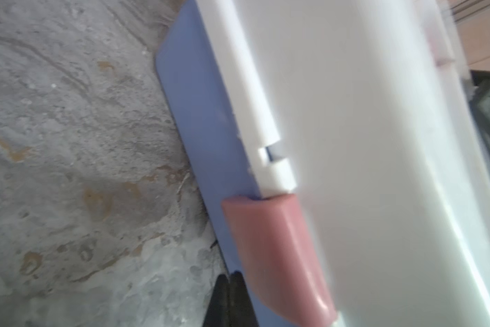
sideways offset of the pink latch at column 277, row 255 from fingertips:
right: 0.8 in
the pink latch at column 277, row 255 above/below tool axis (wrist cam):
up: 0.6 in
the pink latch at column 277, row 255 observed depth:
3.5 in
